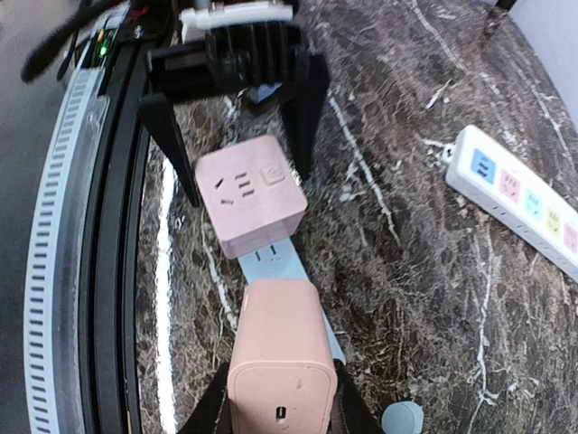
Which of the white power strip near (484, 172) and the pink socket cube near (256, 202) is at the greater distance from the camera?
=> I'd go with the white power strip.
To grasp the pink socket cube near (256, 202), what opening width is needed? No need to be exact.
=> Somewhere near 6 centimeters.
